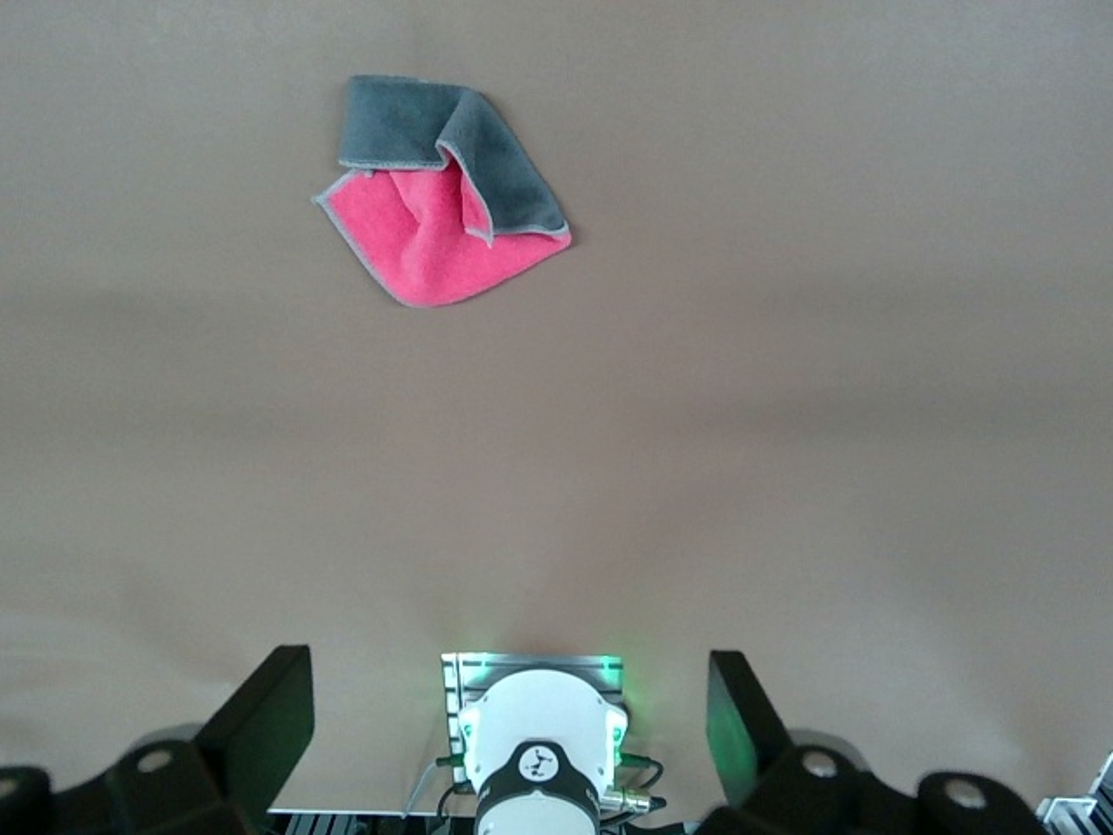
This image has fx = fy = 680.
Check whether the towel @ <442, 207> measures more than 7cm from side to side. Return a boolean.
True
